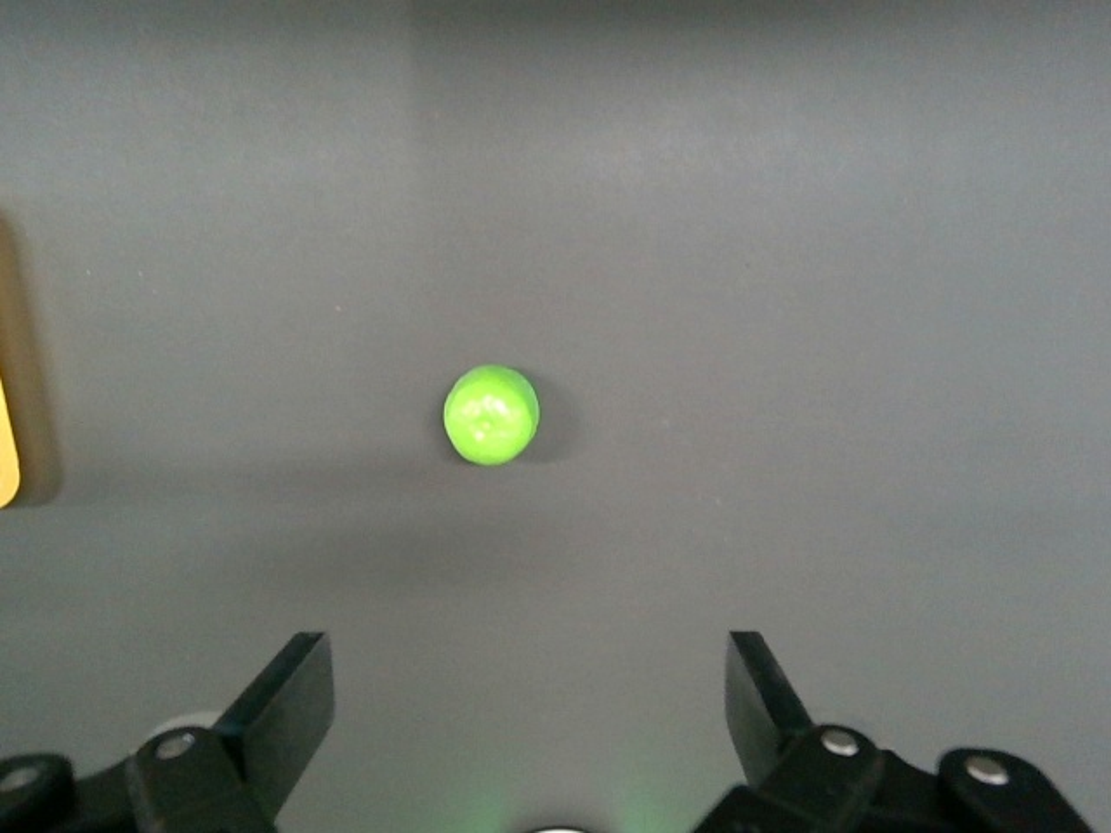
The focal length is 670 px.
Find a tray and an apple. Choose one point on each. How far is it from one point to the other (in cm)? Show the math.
Tray: at (7, 434), depth ≈ 55.8 cm
Apple: at (492, 415), depth ≈ 51.1 cm
Offset across the image ≈ 41.2 cm
Depth offset = 55.8 - 51.1 = 4.7 cm
Distance = √(offset across the image² + depth offset²) = √(41.2² + 4.7²) = 41.5 cm
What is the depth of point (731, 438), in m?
0.583
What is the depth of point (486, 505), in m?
0.598
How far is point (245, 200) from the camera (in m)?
0.537
